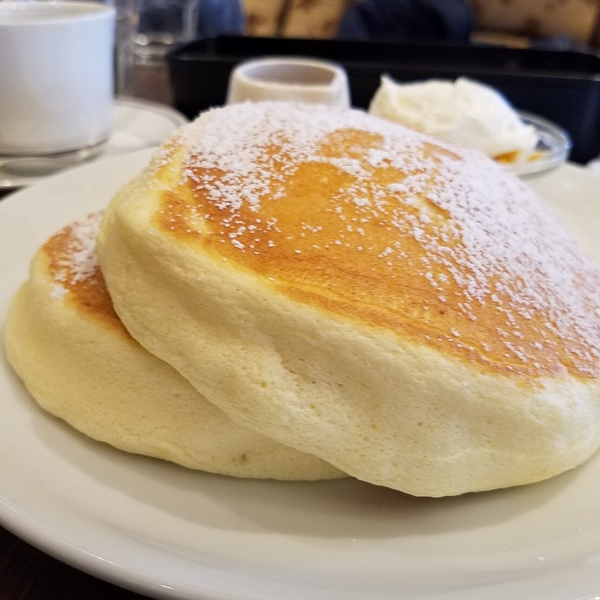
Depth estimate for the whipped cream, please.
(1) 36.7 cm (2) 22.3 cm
1
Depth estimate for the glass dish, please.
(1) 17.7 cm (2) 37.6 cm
2
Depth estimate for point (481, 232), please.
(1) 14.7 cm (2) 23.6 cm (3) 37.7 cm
2
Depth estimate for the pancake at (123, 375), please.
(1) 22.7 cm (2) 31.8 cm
1
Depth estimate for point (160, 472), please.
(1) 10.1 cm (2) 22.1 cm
2
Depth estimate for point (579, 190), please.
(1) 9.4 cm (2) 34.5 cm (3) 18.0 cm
2
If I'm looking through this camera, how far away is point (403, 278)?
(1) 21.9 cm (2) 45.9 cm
1
